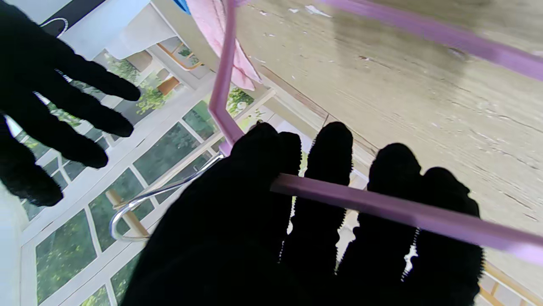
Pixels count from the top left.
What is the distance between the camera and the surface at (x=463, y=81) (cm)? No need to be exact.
Approximately 17 cm.
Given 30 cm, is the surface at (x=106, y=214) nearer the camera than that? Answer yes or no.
No
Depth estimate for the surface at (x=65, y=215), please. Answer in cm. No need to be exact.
I'd estimate 74 cm.
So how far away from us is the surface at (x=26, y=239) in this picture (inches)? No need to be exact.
The surface at (x=26, y=239) sits about 28 in away.
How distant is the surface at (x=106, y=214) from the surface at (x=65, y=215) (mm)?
That's roughly 144 mm.
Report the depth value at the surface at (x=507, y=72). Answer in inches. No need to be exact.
Estimated at 6 in.
